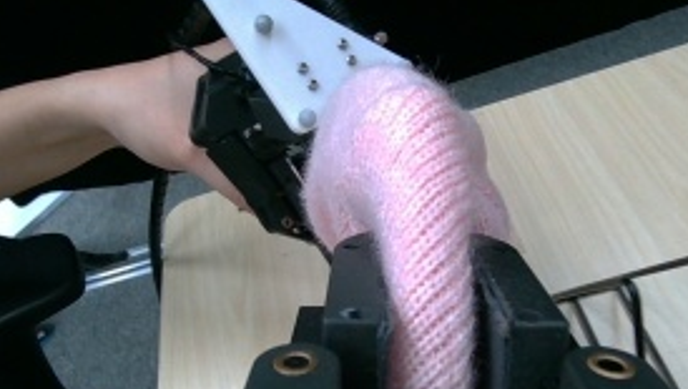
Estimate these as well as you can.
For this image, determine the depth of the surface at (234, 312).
Approximately 421 mm.
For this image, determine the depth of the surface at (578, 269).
Approximately 368 mm.
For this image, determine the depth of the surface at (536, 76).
Approximately 1363 mm.
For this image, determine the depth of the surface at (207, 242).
Approximately 476 mm.
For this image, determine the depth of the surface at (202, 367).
Approximately 398 mm.
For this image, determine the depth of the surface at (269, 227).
Approximately 270 mm.
